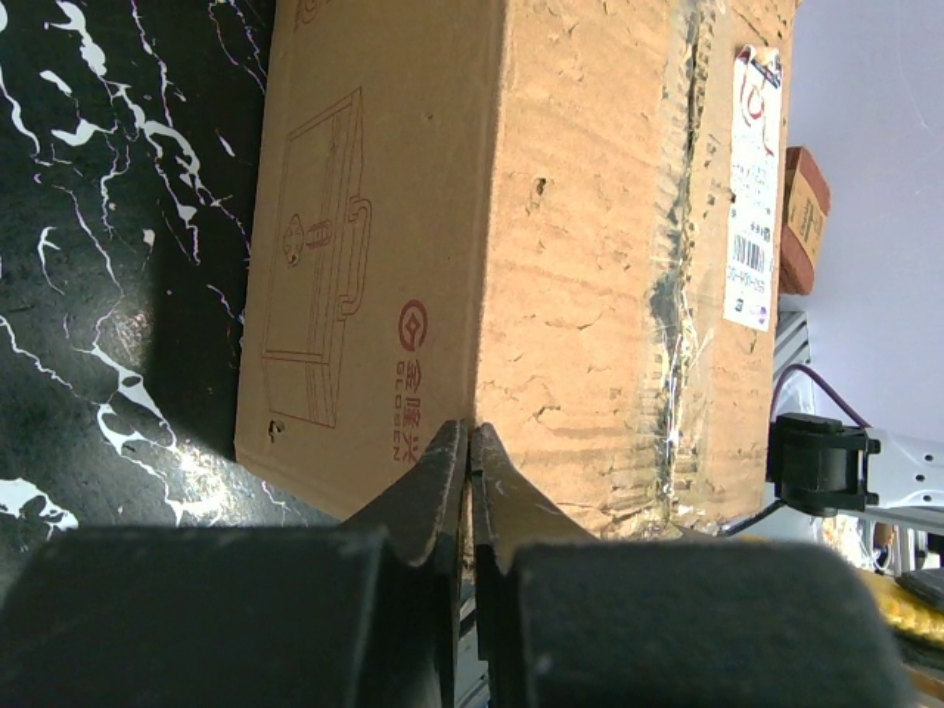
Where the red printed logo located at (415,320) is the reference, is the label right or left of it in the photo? Right
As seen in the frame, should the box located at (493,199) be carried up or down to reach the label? Up
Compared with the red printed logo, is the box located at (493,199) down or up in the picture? Up
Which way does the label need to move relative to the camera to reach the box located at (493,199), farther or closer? Closer
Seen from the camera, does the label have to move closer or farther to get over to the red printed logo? Closer
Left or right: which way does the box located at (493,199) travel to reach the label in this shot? Right
